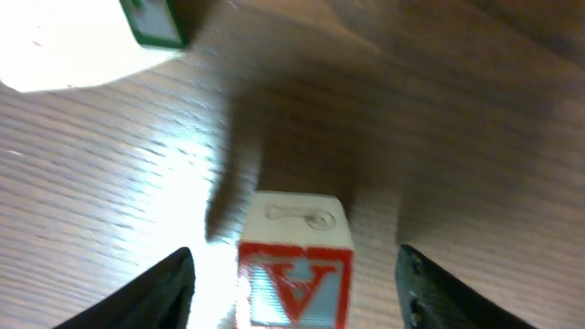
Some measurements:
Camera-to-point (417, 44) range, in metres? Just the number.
0.086
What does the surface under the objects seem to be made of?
It seems to be made of wood, or something with a wood-grain finish.
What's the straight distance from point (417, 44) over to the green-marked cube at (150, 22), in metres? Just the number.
0.071
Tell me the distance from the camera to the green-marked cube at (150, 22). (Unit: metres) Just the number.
0.068
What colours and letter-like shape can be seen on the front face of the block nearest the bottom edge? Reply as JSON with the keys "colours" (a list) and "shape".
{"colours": ["red", "white"], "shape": "V"}
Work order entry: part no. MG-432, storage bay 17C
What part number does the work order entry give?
MG-432
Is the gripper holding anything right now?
It doesn't appear to be holding anything, as there are visible gaps between its dark fingertips and the block between them.
